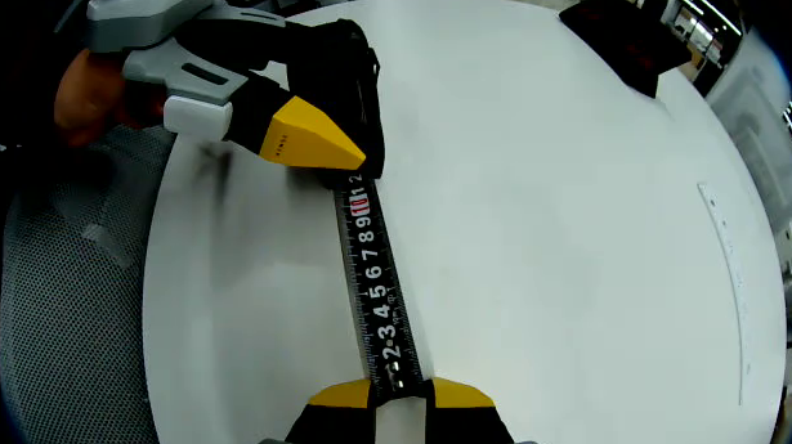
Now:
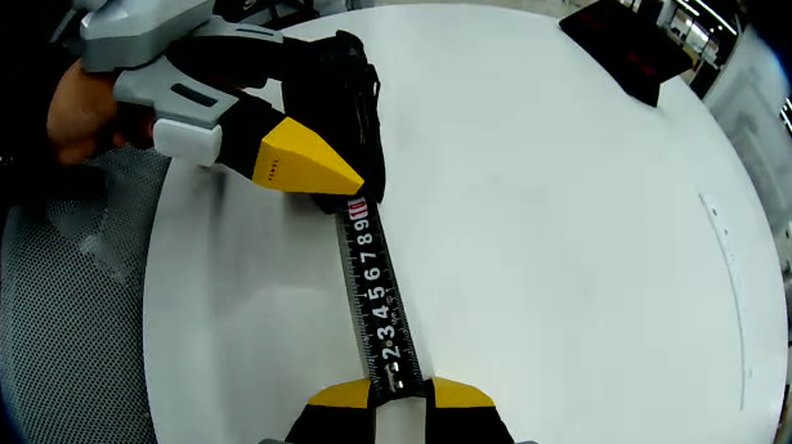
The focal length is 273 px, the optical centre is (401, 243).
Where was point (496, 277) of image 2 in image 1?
[493, 262]
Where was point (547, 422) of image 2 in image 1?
[543, 407]
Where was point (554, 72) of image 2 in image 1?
[554, 64]
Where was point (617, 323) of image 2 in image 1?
[613, 311]
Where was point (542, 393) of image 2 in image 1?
[538, 377]
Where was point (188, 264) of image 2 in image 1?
[190, 250]
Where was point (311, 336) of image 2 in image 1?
[311, 318]
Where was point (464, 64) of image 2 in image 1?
[464, 55]
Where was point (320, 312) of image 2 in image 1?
[320, 294]
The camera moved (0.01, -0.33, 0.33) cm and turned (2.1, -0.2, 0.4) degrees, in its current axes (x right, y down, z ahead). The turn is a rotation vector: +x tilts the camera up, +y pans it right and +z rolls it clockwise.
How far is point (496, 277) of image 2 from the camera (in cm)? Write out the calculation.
In image 1: (493, 262)
Lens distortion: small
With the camera's turn undone = (493, 262) rotated by (-2.1, 0.2, -0.4) degrees = (495, 271)
Parallax in y = 271 - 277 = -6 px, too small to triangulate
Depth by eye: about 14.7 cm
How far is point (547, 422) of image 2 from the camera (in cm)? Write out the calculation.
In image 1: (543, 407)
Lens distortion: too large to triangulate
Depth by eye: about 11.1 cm
